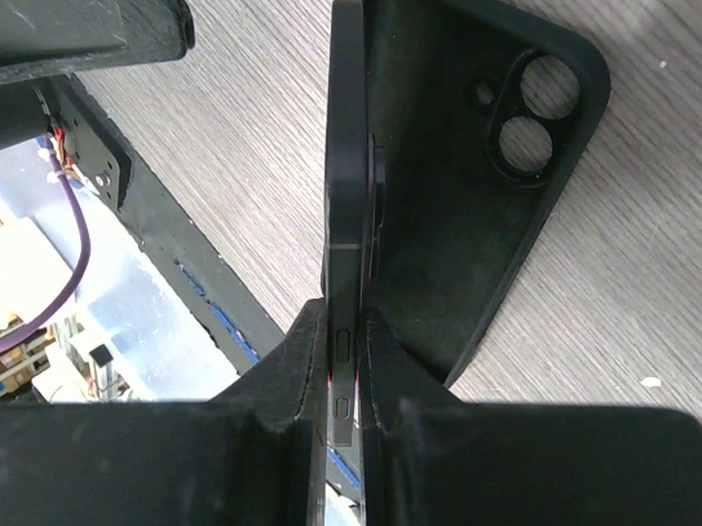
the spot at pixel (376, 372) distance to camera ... 3.5 inches
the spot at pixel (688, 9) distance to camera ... 4.0 inches
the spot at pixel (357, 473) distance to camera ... 13.9 inches
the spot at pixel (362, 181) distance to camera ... 3.5 inches
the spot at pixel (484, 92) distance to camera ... 5.5 inches
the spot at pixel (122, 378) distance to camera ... 32.6 inches
